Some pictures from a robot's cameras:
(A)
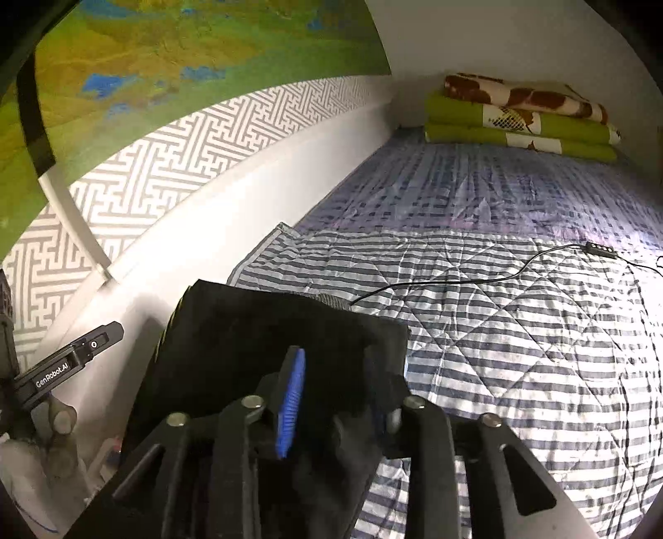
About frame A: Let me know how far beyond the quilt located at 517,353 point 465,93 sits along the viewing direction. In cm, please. 45.0 centimeters
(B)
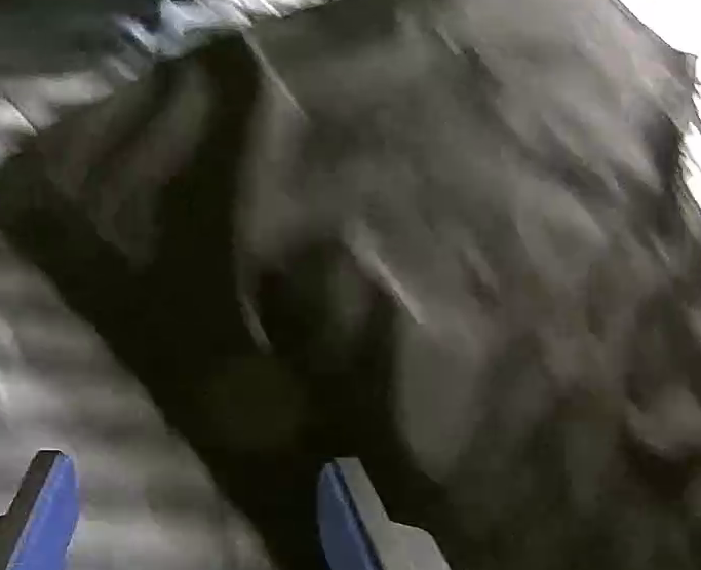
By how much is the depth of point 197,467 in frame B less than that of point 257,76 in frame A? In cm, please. 24.3 centimeters
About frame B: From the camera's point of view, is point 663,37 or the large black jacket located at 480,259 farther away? point 663,37
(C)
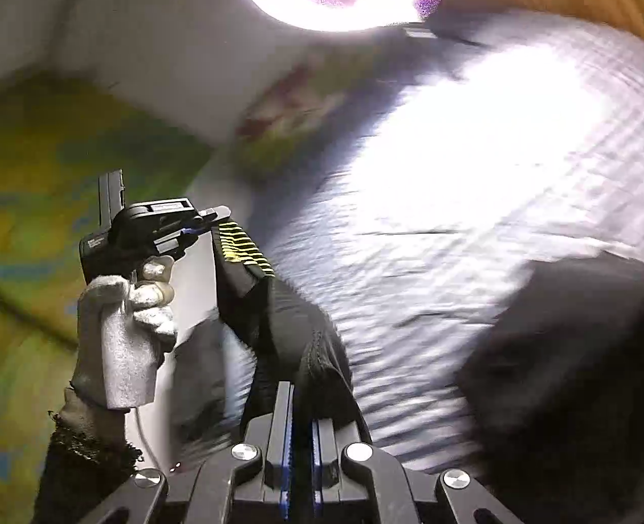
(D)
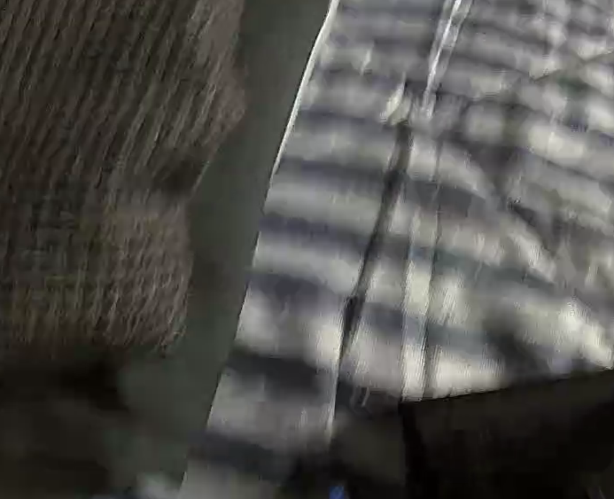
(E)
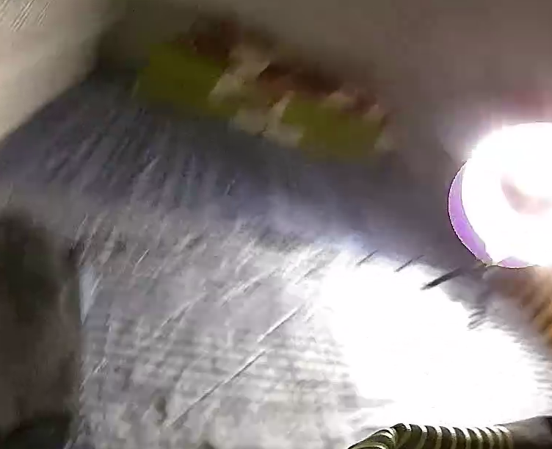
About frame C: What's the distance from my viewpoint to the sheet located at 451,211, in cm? 36.9 centimeters
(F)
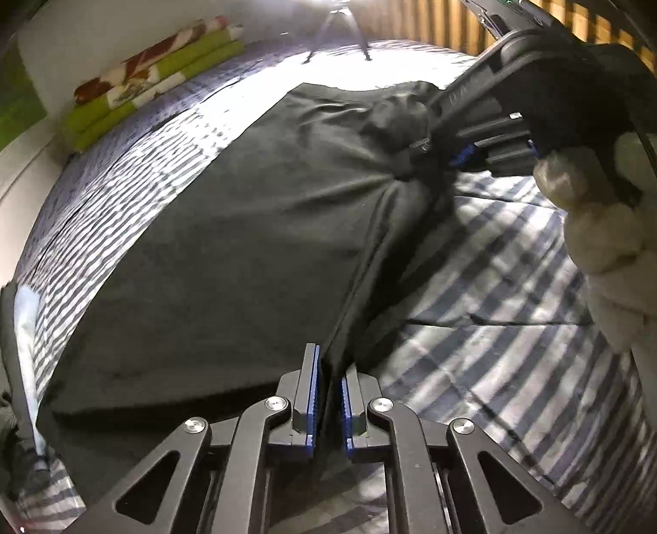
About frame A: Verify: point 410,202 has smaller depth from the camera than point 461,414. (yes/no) no
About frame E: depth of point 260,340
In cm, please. 67.0 centimeters
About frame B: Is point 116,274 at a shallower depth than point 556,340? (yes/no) yes
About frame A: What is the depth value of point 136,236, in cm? 31.3 centimeters
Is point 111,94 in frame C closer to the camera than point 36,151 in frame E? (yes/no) no
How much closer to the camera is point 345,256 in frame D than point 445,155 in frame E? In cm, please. 149.8 centimeters
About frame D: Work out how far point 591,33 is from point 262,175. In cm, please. 17.2 centimeters
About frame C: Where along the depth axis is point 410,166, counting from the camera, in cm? 50.0 centimeters
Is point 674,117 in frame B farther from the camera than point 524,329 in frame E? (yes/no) no
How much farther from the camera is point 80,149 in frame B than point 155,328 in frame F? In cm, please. 8.8 centimeters
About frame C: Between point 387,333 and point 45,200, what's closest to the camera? point 387,333
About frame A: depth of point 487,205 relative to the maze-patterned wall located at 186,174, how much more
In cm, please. 9.7 centimeters
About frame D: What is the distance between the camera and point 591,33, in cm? 20.4 centimeters
